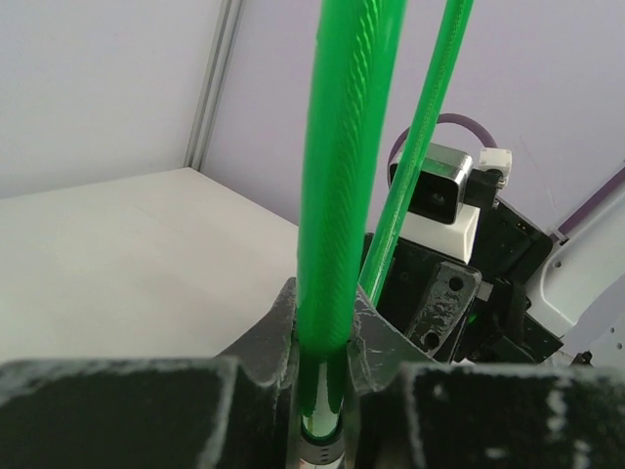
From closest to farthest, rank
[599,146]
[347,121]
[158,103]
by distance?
[347,121]
[599,146]
[158,103]

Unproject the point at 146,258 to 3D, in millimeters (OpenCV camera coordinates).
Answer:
(-218, 32, 564)

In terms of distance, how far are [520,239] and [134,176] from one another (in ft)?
2.238

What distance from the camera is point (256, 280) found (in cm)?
60.4

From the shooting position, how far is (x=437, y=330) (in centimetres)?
23.0

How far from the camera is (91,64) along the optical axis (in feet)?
2.004

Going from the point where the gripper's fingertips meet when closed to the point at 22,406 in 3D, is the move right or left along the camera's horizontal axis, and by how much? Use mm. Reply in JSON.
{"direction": "left", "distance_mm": 27}

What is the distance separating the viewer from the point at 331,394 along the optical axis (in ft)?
0.318

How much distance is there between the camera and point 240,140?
0.867 metres

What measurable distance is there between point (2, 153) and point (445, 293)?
0.599m

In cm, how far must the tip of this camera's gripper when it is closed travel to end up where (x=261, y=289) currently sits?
45.0

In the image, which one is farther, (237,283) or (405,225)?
(237,283)

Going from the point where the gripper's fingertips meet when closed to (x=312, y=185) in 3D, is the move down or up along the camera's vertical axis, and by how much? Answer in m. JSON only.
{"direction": "up", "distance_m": 0.027}

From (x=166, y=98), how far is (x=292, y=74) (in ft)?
0.765

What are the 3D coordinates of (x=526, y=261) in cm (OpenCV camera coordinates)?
(15.8, 2.0, 30.1)

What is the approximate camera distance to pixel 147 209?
678 millimetres

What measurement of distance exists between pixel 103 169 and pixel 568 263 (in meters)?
0.697

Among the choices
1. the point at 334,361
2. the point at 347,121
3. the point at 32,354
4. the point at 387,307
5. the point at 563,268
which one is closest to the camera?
the point at 347,121

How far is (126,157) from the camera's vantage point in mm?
755

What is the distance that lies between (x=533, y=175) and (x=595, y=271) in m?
0.413

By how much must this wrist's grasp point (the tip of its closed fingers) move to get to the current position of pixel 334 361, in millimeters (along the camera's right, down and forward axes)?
(0, 10, -57)

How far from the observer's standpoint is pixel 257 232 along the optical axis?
74.1 cm

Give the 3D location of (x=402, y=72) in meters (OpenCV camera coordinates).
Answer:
(0.154, -0.275, 0.707)

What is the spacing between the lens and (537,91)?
0.635 meters

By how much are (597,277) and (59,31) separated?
66.3 cm

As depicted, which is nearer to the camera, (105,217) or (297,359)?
(297,359)

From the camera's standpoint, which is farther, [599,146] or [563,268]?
[599,146]
